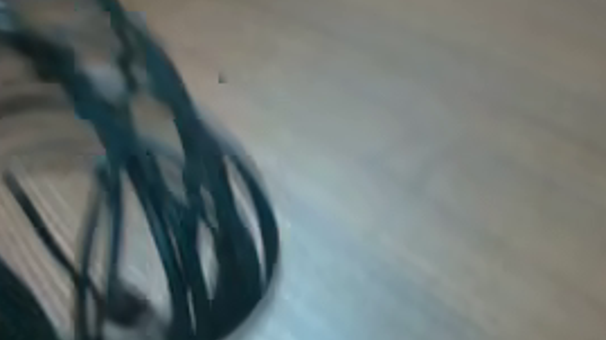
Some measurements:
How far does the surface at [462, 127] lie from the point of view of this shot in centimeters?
about 54.2 cm
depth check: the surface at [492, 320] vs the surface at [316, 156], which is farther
the surface at [316, 156]
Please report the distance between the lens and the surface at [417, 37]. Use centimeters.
about 62.5 cm
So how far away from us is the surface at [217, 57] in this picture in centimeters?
about 66.7 cm
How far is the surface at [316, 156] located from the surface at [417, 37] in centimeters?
about 15.2 cm
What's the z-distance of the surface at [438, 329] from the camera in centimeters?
about 43.3 cm
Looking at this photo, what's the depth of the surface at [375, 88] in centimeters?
about 59.2 cm
